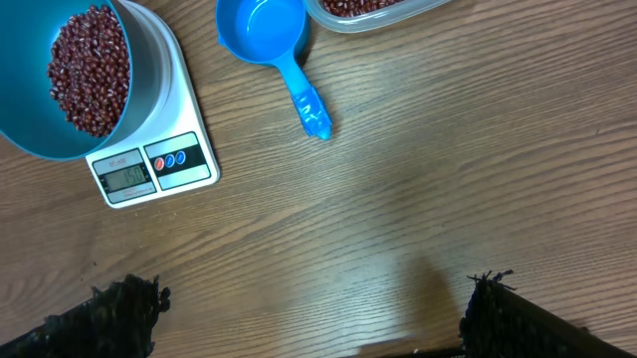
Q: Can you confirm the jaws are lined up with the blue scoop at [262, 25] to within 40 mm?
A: nope
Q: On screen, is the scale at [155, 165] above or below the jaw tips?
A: The scale at [155, 165] appears above the jaw tips in the frame.
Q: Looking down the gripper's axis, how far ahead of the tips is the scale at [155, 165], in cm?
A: Something like 26.8 cm.
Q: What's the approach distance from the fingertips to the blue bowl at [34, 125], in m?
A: 0.234 m more.
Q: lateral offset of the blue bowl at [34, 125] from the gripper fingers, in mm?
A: For the blue bowl at [34, 125]: 279 mm to the left.
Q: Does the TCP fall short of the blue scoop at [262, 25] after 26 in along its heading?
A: nope
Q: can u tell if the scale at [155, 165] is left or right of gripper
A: Should be left.
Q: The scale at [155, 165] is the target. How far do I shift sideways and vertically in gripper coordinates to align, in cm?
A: To line the gripper up with the scale at [155, 165] in its own frame, it should move 18.5 cm to the left and 6.9 cm down.
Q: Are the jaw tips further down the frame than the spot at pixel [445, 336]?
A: Nope.
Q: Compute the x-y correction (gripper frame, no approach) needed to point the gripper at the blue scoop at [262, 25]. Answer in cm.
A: In the gripper's frame, pointing the fingers straight at the blue scoop at [262, 25] calls for a shift of 5.9 cm to the left and 7.7 cm up.
